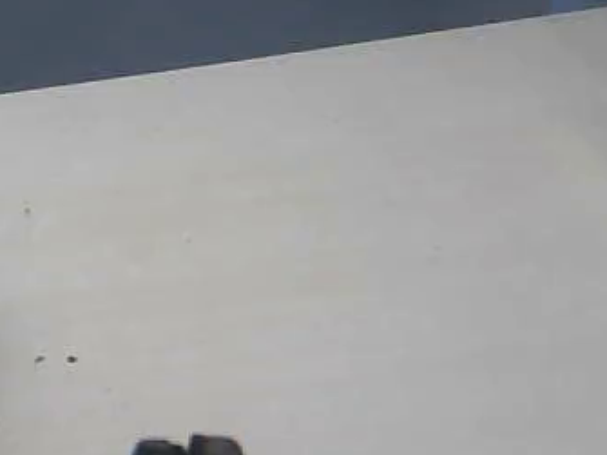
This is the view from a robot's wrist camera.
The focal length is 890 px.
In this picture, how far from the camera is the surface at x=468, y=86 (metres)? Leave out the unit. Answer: 0.632
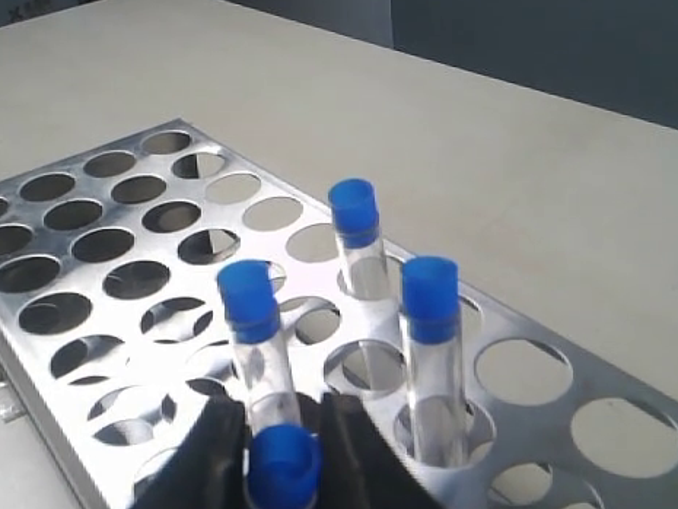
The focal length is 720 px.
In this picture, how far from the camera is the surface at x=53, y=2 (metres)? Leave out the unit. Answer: 1.475
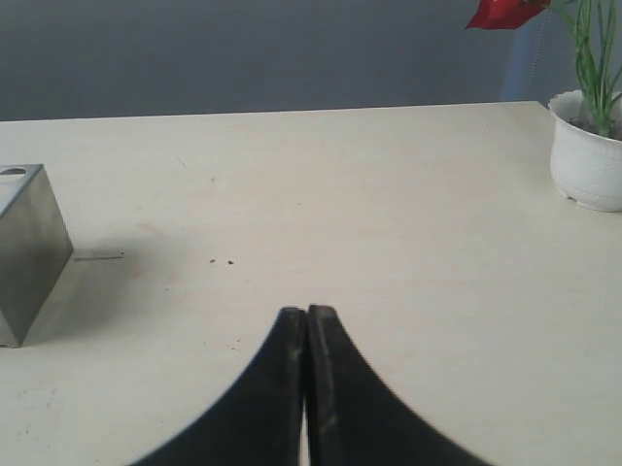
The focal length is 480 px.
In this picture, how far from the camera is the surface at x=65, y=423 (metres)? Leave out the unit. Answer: 0.292
